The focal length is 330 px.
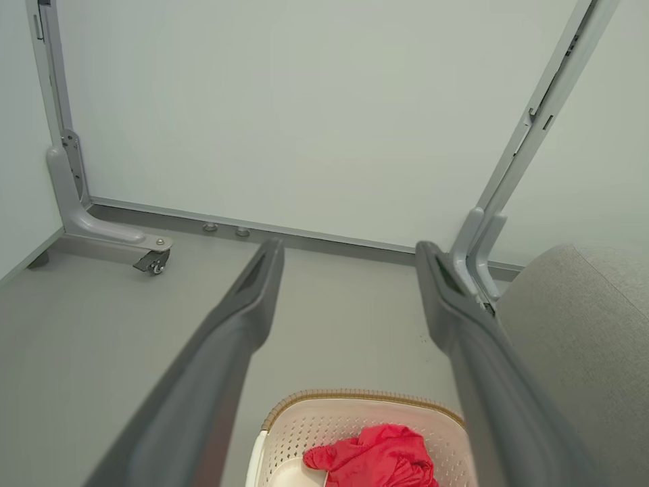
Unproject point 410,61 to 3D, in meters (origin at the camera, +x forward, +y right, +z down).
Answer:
(0.635, 0.172, -0.363)

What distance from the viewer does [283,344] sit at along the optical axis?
0.67 meters

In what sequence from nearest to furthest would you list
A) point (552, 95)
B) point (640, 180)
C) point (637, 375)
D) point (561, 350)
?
point (637, 375) < point (561, 350) < point (552, 95) < point (640, 180)

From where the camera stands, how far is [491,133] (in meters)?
0.73

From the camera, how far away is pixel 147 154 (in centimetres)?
73.2

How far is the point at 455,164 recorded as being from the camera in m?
0.77

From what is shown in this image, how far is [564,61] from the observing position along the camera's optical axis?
25.40 inches

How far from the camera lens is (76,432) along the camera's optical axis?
0.49 metres

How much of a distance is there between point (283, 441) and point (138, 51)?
28.07 inches

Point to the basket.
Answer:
[340, 406]

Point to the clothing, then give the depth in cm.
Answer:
[380,457], 43.4 cm

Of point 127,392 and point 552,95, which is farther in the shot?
point 552,95

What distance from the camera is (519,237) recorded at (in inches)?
35.48

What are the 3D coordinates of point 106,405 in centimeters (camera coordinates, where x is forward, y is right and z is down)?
(52.3, -33.7, 25.1)

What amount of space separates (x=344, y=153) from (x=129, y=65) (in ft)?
1.50

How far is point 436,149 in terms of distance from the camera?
29.39 inches

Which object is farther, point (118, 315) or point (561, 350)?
point (118, 315)

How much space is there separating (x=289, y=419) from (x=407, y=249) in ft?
1.92

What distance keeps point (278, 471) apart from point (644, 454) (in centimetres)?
47.6
